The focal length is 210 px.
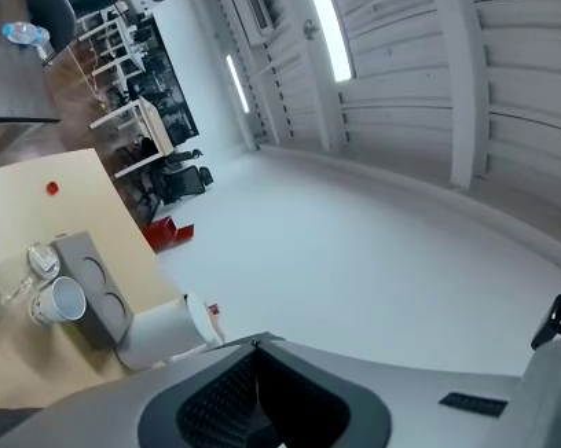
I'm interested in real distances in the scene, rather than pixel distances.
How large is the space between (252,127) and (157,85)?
7.806ft

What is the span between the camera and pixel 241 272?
4.372 feet

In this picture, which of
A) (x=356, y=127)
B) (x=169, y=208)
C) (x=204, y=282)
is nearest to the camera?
(x=204, y=282)

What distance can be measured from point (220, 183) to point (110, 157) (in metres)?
1.749

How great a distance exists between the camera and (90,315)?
0.282m

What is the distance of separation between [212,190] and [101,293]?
9.860 ft

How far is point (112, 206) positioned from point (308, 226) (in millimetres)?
1321

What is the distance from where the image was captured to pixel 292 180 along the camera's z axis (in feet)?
8.477

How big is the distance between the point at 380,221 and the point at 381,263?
1.399 feet

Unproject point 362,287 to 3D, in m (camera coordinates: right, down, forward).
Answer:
(0.424, 0.324, 1.014)

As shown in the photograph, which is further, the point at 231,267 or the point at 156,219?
the point at 156,219

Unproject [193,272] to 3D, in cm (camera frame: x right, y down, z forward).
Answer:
(-64.8, 36.6, 143.5)

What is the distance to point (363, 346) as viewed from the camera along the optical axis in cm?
75.4

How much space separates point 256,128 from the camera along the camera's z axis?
186.89 inches

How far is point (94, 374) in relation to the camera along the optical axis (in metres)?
0.254

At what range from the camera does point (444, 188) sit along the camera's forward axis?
135.6 cm

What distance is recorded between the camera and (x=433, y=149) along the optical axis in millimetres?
1665

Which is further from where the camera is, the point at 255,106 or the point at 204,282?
the point at 255,106

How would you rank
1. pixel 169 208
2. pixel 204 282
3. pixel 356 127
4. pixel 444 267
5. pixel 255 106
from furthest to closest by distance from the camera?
1. pixel 255 106
2. pixel 169 208
3. pixel 356 127
4. pixel 204 282
5. pixel 444 267

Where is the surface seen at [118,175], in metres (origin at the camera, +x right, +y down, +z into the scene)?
(-2.072, -0.659, 2.194)

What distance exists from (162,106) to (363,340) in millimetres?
5277

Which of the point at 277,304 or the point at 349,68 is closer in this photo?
the point at 277,304

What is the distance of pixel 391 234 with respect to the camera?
1306 mm
